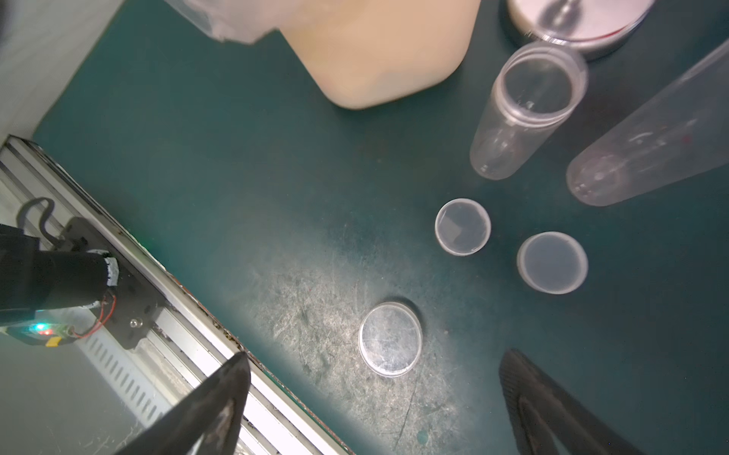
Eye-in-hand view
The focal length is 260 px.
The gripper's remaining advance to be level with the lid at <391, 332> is 13.0cm.
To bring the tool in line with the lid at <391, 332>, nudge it right.
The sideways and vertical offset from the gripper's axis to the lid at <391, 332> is 1.7cm right and 13.1cm down.
